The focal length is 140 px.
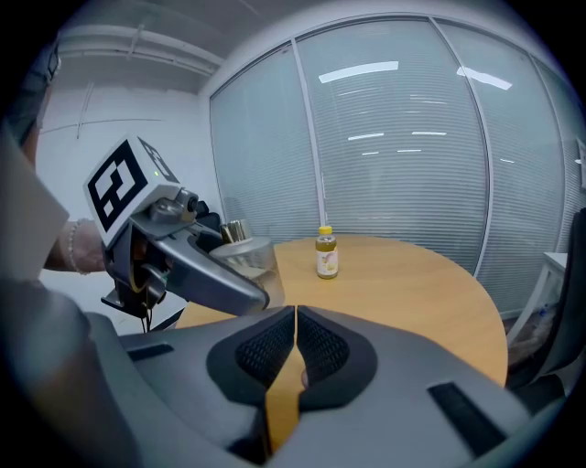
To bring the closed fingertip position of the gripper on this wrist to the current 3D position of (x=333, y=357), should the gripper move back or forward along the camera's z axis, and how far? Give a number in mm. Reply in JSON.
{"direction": "back", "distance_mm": 50}

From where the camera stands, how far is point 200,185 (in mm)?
1341

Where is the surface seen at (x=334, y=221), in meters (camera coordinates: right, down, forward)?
(0.263, -0.096, 0.894)

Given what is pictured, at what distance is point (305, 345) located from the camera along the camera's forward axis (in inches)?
3.30

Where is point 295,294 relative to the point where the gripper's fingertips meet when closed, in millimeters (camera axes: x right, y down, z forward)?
(8, 120, 283)

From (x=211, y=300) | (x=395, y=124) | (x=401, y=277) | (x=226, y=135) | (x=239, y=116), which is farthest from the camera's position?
(x=226, y=135)

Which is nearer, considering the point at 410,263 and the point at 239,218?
the point at 410,263

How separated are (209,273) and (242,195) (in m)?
1.264

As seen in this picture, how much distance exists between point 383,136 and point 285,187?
0.716 m

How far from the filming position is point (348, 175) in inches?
30.21

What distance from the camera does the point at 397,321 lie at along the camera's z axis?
233mm

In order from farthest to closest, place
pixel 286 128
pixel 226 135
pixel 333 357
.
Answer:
pixel 226 135 → pixel 286 128 → pixel 333 357

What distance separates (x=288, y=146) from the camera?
875 mm

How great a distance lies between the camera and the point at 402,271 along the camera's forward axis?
396 millimetres

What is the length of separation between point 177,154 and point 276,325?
1866 mm

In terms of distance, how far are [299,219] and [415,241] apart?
78.0 cm

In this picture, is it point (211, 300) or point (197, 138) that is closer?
point (211, 300)

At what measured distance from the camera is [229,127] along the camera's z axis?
41.06 inches

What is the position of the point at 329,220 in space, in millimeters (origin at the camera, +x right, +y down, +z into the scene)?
(230, -103, 912)

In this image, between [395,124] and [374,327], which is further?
[395,124]

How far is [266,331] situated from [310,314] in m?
0.036

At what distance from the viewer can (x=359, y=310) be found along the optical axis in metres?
0.293

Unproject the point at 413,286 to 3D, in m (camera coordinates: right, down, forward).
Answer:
(0.346, 0.148, 0.318)

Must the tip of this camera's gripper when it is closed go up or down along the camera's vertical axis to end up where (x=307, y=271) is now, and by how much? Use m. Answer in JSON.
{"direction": "down", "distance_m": 0.079}

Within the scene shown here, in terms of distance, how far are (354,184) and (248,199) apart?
0.881 meters

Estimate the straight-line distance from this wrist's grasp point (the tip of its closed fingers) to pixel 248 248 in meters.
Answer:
0.054

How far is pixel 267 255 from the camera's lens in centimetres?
12.5
